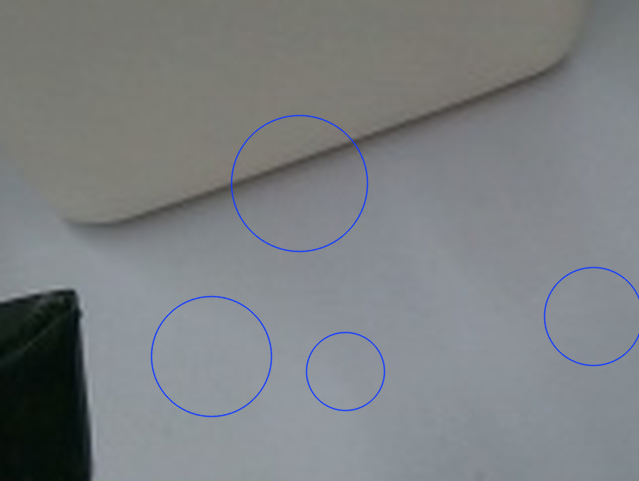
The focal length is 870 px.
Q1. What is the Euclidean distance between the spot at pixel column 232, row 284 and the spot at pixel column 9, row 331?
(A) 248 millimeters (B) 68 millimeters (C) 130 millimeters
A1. (A)

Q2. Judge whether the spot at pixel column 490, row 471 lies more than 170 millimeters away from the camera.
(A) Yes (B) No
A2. (A)

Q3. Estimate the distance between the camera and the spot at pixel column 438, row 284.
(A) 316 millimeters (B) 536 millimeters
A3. (A)

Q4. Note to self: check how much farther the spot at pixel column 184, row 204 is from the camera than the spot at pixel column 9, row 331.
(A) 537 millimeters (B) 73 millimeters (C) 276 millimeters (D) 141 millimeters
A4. (C)

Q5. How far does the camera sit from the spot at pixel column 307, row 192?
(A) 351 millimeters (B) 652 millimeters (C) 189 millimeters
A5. (A)

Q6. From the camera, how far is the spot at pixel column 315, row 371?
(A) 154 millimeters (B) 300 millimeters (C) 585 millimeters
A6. (B)

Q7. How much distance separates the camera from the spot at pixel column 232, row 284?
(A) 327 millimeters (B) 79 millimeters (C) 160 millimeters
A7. (A)

